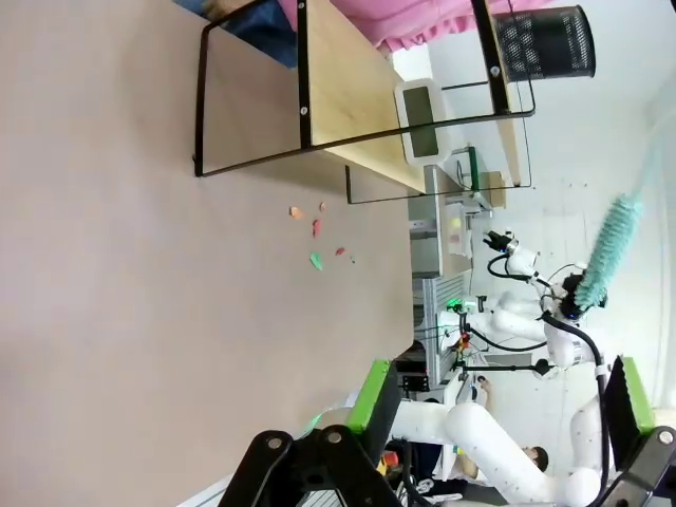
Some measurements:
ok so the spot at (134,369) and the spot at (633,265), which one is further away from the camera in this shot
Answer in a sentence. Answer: Between the spot at (134,369) and the spot at (633,265), the object deeper in the scene is the spot at (633,265).
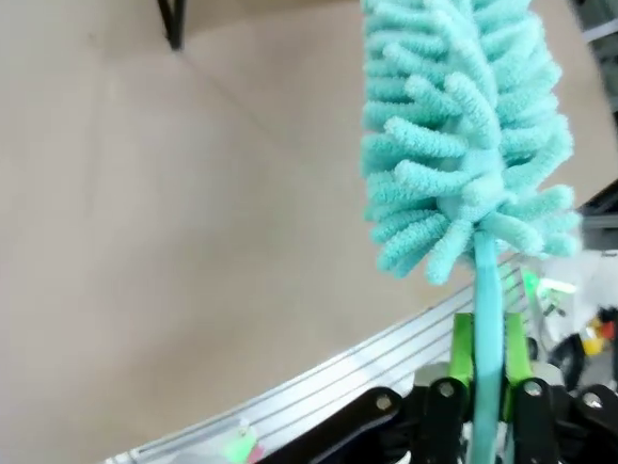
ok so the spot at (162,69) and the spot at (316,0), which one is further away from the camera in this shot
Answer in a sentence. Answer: Between the spot at (162,69) and the spot at (316,0), the object deeper in the scene is the spot at (316,0).
